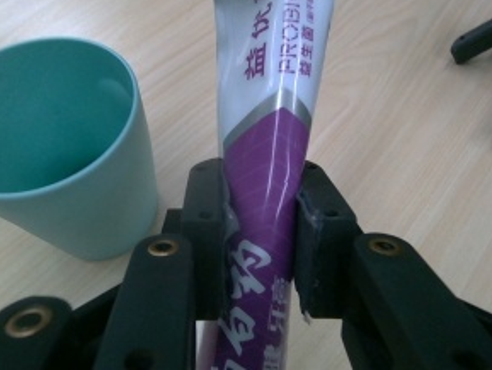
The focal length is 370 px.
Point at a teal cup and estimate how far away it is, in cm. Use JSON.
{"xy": [40, 144], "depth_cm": 20.3}
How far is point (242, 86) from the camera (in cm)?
9.5
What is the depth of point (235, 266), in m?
0.09
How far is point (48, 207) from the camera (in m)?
0.14
